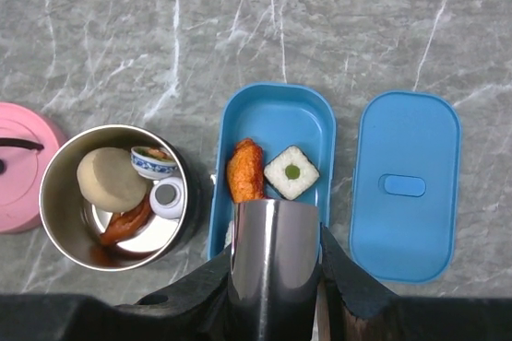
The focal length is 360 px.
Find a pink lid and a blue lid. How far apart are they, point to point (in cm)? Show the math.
Pink lid: at (19, 182), depth ≈ 33.3 cm
Blue lid: at (407, 169), depth ≈ 35.8 cm
Offset in the image plane ≈ 36.6 cm
Depth offset = 35.8 - 33.3 = 2.5 cm
Straight-line distance = sqrt(offset in the image plane^2 + depth offset^2) = sqrt(36.6^2 + 2.5^2) = 36.7 cm
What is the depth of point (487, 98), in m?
0.38
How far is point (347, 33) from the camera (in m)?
0.37
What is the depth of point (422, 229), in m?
0.35
